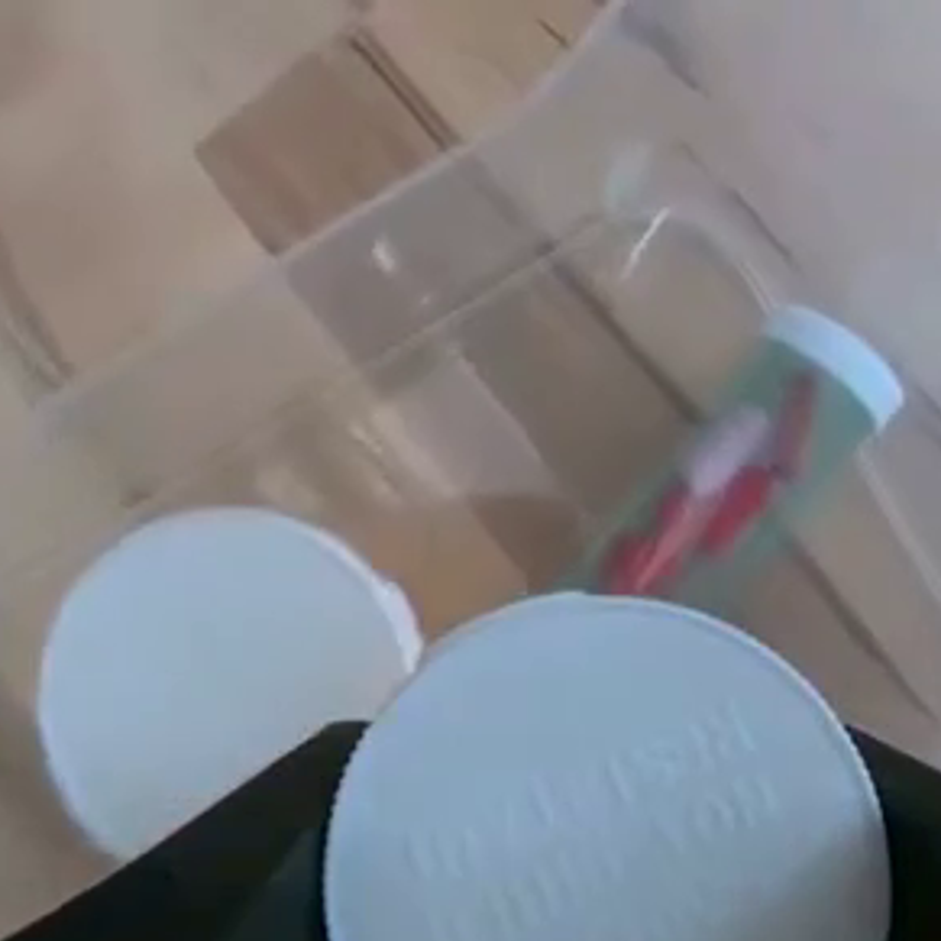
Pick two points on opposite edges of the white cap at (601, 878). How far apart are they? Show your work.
True size ≈ 4.3 cm
Edge pixels: (327, 861), (888, 896)
Size in pixels = √((888 − 327)² + (896 − 861)²) = 562 px
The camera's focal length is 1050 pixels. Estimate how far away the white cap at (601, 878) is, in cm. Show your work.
Depth = focal length × true size / size in pixels = 1050 × 4.3 / 562 = 8.0 cm
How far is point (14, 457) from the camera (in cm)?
19.0
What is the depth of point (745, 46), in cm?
18.9
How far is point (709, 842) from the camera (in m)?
0.079
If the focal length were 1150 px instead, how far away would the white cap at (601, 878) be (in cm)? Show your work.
Depth = focal length × true size / size in pixels = 1150 × 4.3 / 562 = 8.8 cm
